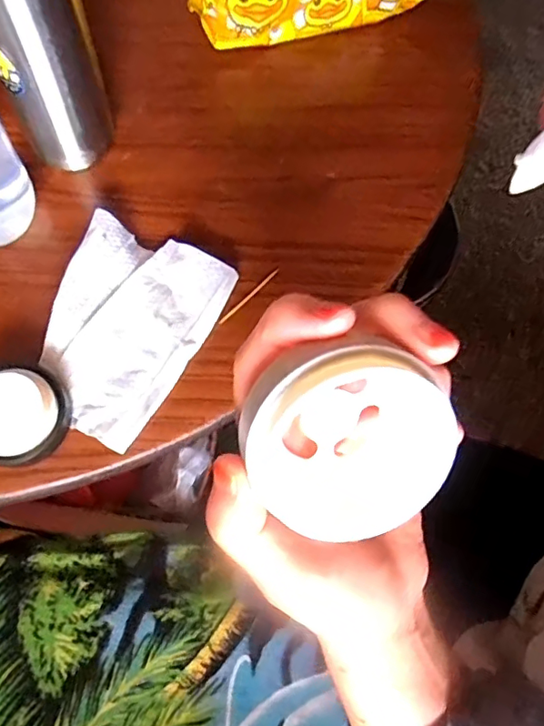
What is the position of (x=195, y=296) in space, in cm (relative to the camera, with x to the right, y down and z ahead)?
(-5.3, -4.3, 37.1)

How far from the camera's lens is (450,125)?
1.539 feet

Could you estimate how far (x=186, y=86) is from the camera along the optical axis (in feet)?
1.489

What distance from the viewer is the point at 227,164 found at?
1.389ft

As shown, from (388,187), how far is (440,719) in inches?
13.93

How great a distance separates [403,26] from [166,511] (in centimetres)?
56.0

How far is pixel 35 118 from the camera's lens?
1.271 ft

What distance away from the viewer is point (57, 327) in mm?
354

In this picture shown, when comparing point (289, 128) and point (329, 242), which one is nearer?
point (329, 242)

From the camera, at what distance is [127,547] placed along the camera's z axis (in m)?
0.570

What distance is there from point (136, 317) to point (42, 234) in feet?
0.350

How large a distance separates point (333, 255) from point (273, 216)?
0.171 ft

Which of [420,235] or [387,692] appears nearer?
[387,692]

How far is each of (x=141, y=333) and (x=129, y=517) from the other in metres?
0.371

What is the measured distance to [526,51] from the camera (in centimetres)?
160.4

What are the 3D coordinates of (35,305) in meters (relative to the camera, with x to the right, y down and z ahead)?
(-0.165, -0.038, 0.373)

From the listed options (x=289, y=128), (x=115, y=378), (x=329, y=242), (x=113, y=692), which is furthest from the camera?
(x=113, y=692)

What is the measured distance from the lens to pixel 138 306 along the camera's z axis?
366mm

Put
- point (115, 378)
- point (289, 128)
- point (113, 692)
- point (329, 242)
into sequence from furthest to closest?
point (113, 692)
point (289, 128)
point (329, 242)
point (115, 378)

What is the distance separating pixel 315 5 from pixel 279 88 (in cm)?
7.5

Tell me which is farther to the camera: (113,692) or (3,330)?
(113,692)

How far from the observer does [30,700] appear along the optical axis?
0.488 m

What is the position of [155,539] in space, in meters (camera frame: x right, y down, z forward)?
(-0.133, 0.202, 0.581)
